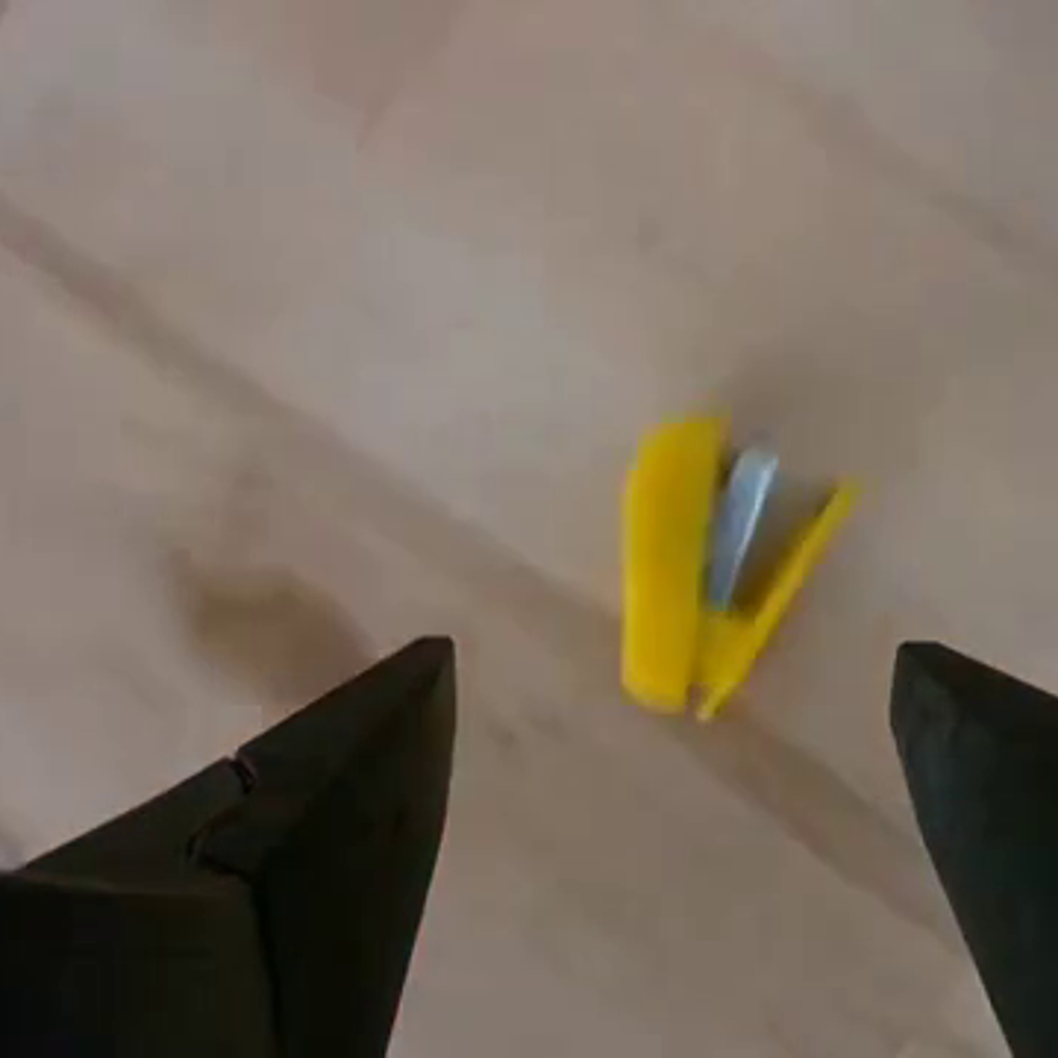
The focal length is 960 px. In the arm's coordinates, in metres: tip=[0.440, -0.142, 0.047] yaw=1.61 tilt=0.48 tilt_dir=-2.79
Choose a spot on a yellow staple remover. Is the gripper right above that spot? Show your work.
Yellow staple remover: at (700, 565)
Spot straight below the gripper: (696, 694)
Error right in the image ≈ 0.001 m
Error up in the image ≈ 0.017 m
Image right, in the arm's axes = (cos(yaw), sin(yaw)) = (cos(1.61), sin(1.61)) = (-0.039, 0.999)
Image up, in the arm's axes = (-sin(yaw), cos(yaw)) = (-0.999, -0.039)
Move = error right × image right + error up × image up = 0.001 × (-0.039, 0.999) + 0.017 × (-0.999, -0.039) = (-0.017, 0.000) m
Target = tip + move = (0.440, -0.142) + (-0.017, 0.000) = (0.423, -0.142) m
Distance to move = √((-0.017)² + 0.000²) = 0.017 m
Lined up (within 0.02 m)? 0.017 < 0.02, so yes
